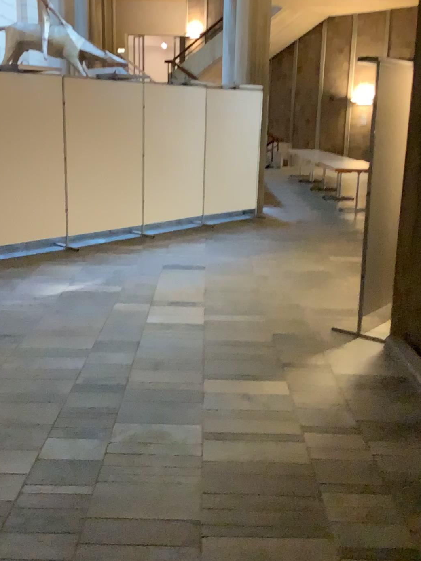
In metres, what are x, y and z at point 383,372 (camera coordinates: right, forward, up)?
(1.07, 4.04, -0.57)

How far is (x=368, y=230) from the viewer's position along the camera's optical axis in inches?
185

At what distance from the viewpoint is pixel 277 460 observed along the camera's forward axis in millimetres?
3013

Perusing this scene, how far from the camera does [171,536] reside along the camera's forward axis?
8.08 ft

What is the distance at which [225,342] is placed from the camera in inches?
174

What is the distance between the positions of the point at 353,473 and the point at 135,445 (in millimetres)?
1015

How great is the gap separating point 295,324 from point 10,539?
110 inches

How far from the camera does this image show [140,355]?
13.7ft

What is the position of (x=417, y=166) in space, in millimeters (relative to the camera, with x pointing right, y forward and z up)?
(1327, 4114, 730)

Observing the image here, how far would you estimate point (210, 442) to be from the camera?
316cm

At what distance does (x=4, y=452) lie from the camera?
9.84ft

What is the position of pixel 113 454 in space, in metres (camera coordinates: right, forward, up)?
(-0.45, 3.02, -0.81)

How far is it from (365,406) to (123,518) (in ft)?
5.19

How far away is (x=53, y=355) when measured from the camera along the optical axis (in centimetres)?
412

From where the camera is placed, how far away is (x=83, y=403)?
11.5 feet
